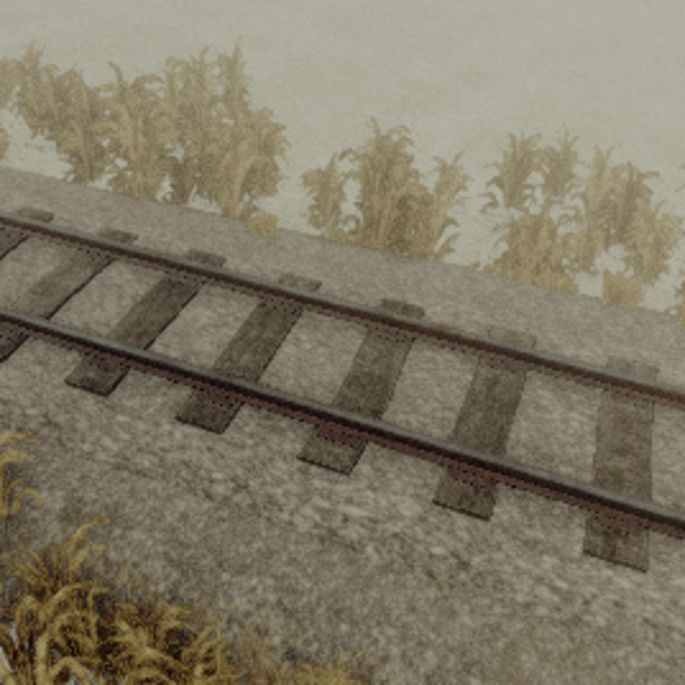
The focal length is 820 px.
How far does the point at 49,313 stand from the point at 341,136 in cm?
782

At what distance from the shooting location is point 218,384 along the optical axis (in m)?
7.94

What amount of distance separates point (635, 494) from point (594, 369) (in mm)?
1370

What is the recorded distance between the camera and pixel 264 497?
285 inches

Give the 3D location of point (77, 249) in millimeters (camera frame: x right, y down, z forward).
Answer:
(-3176, -1158, 9649)

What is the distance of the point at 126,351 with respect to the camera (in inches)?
318

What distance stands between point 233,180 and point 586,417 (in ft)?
19.0

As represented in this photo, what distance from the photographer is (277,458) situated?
24.5 feet

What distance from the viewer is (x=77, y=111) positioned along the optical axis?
11675 millimetres

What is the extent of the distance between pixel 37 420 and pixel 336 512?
2943 millimetres

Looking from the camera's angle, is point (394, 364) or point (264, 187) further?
point (264, 187)

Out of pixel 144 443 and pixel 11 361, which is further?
pixel 11 361

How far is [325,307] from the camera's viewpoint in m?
8.95

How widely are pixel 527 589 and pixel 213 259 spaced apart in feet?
16.5

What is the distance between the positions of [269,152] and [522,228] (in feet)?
12.9

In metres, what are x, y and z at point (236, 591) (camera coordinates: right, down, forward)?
(-0.83, 1.86, 6.67)

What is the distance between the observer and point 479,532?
22.9 feet

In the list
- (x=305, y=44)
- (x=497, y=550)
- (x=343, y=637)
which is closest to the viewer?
(x=343, y=637)

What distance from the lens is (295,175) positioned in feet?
45.1

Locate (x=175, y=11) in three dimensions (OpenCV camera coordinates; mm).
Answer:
(-4466, -8825, 20505)

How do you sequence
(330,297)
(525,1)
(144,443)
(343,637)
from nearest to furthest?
(343,637), (144,443), (330,297), (525,1)

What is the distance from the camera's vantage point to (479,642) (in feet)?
21.1

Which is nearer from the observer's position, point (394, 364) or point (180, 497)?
point (180, 497)
